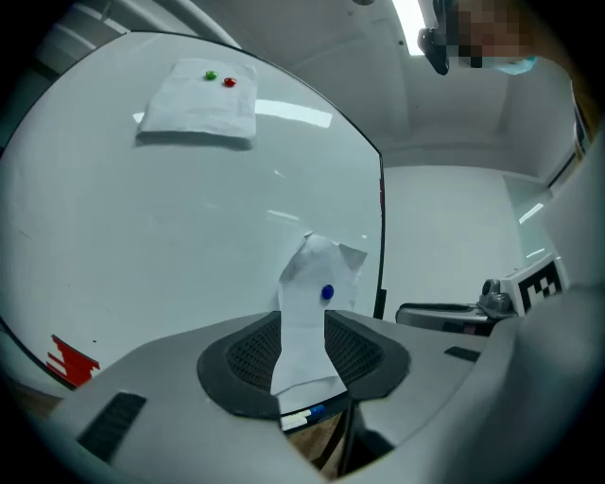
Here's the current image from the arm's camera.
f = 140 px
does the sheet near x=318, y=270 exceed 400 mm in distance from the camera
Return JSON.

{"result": false}

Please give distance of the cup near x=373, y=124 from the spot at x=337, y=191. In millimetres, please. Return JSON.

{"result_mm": null}

